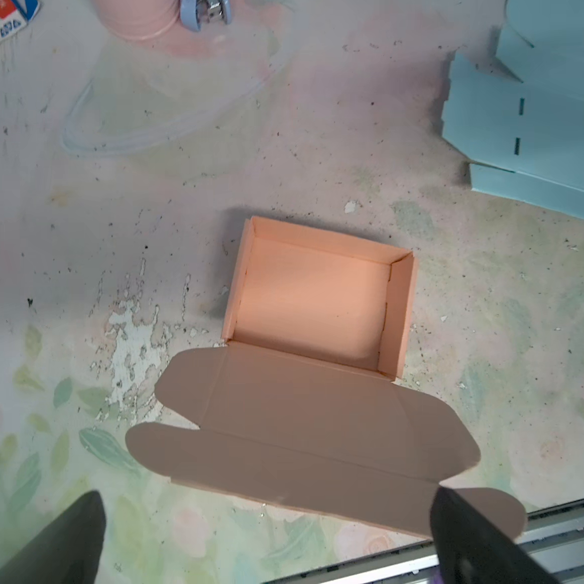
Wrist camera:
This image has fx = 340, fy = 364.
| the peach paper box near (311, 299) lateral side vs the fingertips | right |
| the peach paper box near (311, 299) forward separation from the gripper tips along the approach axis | 9.3 inches |
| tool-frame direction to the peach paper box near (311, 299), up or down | down |
